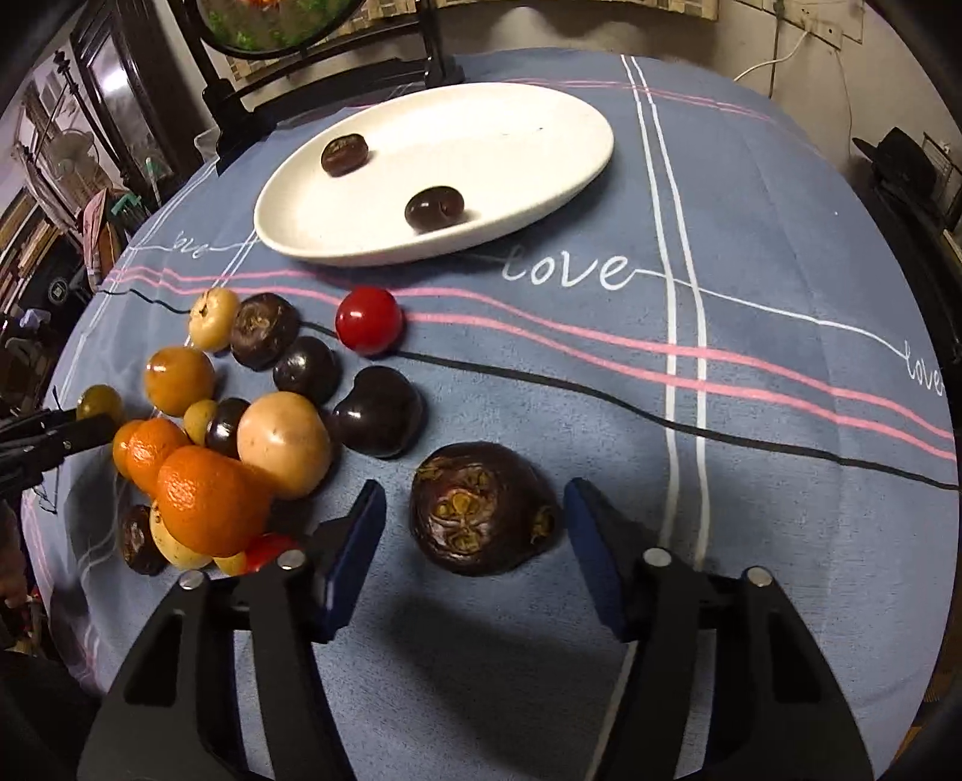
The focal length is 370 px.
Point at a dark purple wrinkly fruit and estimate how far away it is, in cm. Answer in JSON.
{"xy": [482, 508], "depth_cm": 10.2}
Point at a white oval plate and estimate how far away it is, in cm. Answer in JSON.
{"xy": [519, 150], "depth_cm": 22.9}
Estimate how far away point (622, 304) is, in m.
0.153
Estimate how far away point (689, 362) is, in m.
0.132
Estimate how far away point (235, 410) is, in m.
0.148
